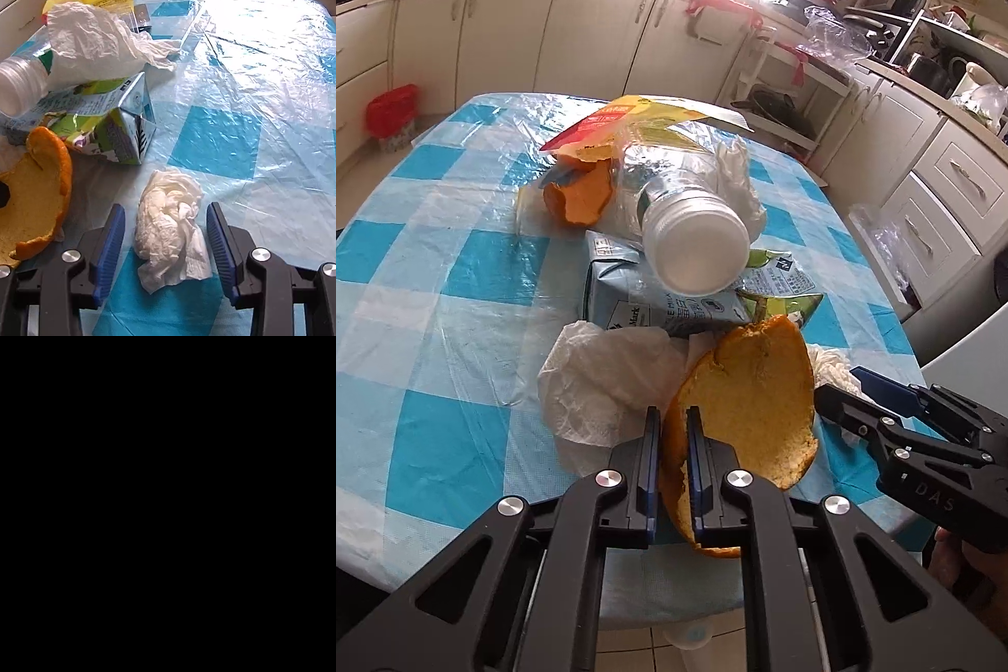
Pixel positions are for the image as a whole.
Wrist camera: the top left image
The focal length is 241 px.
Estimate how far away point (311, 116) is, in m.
0.155
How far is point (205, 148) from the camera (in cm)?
15.7
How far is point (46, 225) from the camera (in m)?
0.112
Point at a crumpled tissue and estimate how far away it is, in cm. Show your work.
Pixel: (170, 219)
Endpoints: (135, 234), (197, 227)
Apparent span = √((197 − 135)² + (234 − 227)²) = 62 px
Real span ≈ 3.1 cm
Depth = focal length × real span / apparent span = 241 × 3.1 / 62 = 12.1 cm
